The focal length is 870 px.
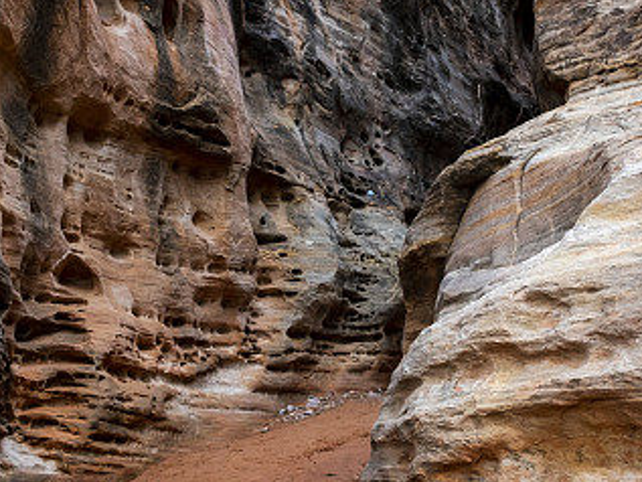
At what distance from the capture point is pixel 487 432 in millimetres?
6395

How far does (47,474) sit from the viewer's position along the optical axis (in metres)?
10.8

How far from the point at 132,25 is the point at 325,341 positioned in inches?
263

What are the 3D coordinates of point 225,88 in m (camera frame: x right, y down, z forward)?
(-1.61, -2.57, 14.74)

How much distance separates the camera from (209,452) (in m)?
12.7

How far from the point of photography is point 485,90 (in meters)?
23.8

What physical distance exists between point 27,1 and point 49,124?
1907mm

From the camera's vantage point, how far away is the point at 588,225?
289 inches

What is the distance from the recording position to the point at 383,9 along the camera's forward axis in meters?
20.4

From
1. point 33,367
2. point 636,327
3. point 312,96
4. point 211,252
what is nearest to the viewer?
point 636,327

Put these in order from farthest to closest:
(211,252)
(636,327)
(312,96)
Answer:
1. (312,96)
2. (211,252)
3. (636,327)

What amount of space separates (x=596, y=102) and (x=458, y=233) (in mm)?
2306

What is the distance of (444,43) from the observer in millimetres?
22554

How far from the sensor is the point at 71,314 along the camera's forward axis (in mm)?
11897

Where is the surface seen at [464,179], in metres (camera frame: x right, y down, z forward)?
(1.90, -0.81, 11.65)

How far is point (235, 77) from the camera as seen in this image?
601 inches

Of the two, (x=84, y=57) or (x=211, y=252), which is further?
(x=211, y=252)

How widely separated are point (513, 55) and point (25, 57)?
57.9 feet

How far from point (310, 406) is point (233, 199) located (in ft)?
12.4

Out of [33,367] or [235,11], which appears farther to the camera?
[235,11]

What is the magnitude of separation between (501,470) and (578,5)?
863 cm

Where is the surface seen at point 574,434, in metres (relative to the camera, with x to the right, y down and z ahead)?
(1.75, 1.34, 6.05)

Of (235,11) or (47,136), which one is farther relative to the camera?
(235,11)
